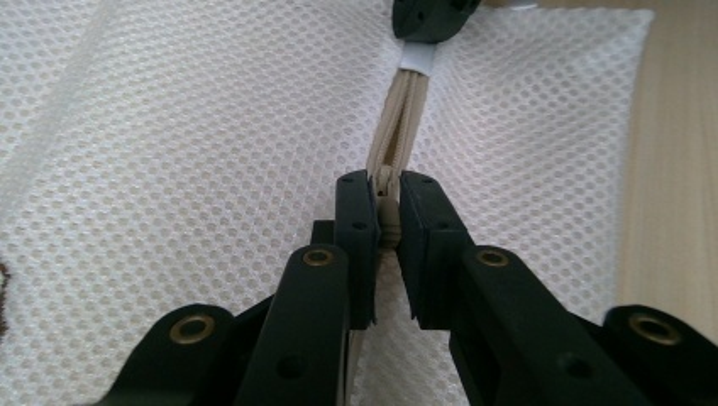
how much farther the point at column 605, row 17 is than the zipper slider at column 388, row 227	4 centimetres
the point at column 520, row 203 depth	12 centimetres
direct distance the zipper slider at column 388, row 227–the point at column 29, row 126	13 centimetres
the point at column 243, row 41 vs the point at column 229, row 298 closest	The point at column 229, row 298
